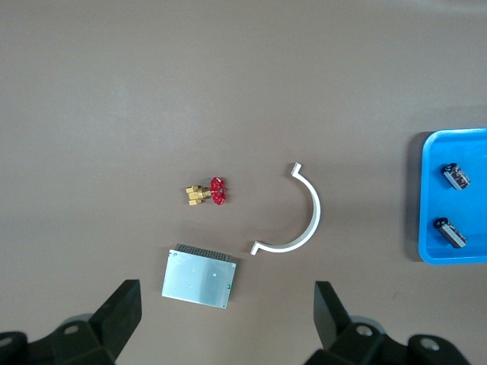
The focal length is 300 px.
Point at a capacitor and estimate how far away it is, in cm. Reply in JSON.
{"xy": [442, 224], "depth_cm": 56.7}
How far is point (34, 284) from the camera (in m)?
0.60
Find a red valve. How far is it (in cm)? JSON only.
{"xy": [217, 188], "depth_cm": 54.1}
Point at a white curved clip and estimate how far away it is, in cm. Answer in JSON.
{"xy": [303, 239], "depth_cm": 57.2}
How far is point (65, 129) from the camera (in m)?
0.56
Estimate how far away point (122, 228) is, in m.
0.59
